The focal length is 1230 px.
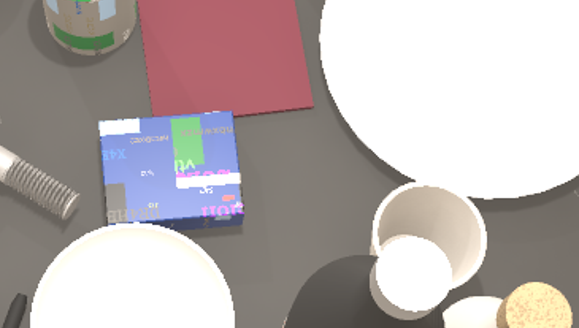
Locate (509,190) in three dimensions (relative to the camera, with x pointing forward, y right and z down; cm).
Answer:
(80.9, 14.3, 1.7)

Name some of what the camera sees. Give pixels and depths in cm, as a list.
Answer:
- tile [224,43]: 83.9 cm

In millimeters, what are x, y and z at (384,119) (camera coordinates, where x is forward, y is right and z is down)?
(824, 63, -30)

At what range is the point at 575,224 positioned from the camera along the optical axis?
2.708 feet

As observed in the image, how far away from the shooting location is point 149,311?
774 mm

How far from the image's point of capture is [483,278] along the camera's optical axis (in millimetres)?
807

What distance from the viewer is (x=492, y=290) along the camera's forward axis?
80.5 centimetres

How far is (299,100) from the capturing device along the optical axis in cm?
83.0

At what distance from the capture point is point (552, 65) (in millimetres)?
858

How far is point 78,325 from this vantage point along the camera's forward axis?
2.510 feet

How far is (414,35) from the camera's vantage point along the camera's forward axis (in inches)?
33.66
